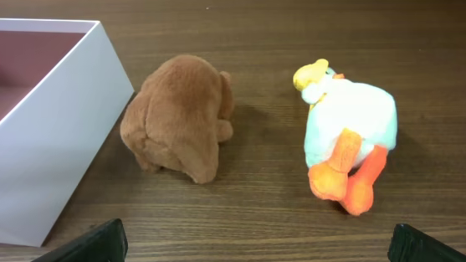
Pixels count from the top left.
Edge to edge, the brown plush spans 92 mm.
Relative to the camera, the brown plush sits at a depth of 208 mm.
